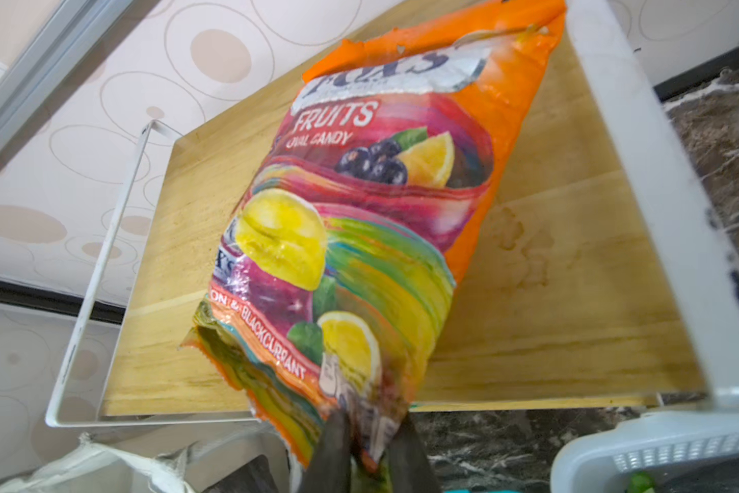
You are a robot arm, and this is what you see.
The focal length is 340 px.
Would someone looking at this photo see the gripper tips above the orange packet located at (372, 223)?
No.
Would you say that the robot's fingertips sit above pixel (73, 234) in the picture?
No.
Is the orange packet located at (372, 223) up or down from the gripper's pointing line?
You'd move up.
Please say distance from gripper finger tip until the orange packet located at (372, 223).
Looks like 52 millimetres.
